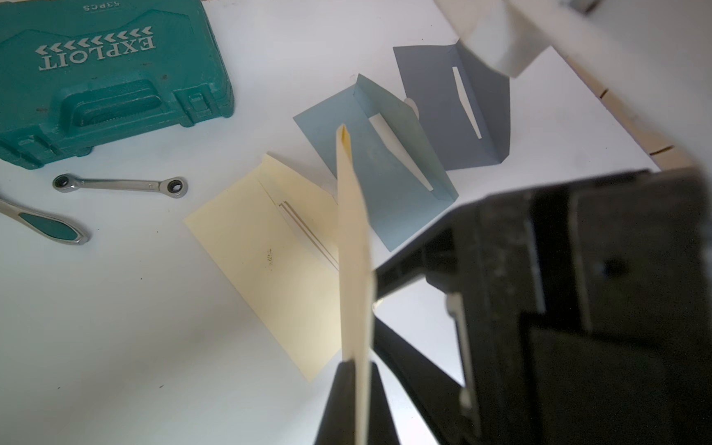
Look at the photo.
From the surface at (76, 122) to the surface at (206, 19) it is 19 centimetres.
From the surface at (49, 422) to the surface at (143, 333) it is 9 centimetres.
From the surface at (388, 381) to the surface at (63, 28) it is 52 centimetres.
The estimated depth of the surface at (143, 333) from the camera is 27 centimetres.
Relative to the camera, the surface at (388, 381) sits at a depth of 28 centimetres.
